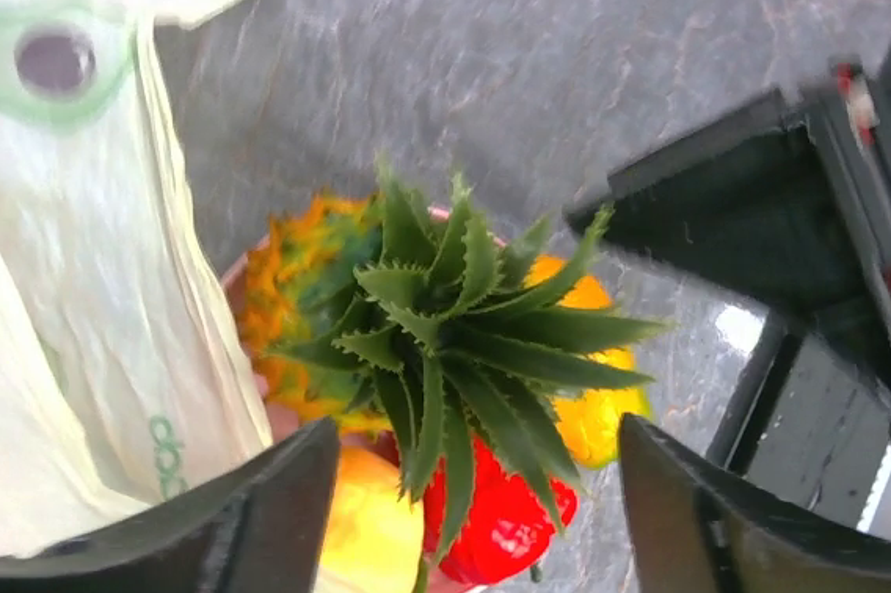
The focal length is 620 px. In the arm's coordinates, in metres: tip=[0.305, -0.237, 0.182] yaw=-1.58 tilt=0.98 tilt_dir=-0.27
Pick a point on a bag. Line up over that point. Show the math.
Bag: at (82, 193)
Where the gripper would land: (452, 426)
Gap right in the picture ≈ -0.103 m
Gap up in the picture ≈ 0.072 m
Picture right, in the arm's axes = (cos(yaw), sin(yaw)) = (cos(-1.58), sin(-1.58)) = (-0.009, -1.000)
Picture up, in the arm's axes = (-sin(yaw), cos(yaw)) = (1.000, -0.009)
Move = gap right * picture right + gap up * picture up = -0.103 * (-0.009, -1.000) + 0.072 * (1.000, -0.009) = (0.073, 0.102) m
Target = tip + move = (0.305, -0.237) + (0.073, 0.102) = (0.378, -0.135) m
Length of the move = sqrt(0.073^2 + 0.102^2) = 0.125 m
Lined up before moving (within 0.02 m)? 0.125 >= 0.02, so no
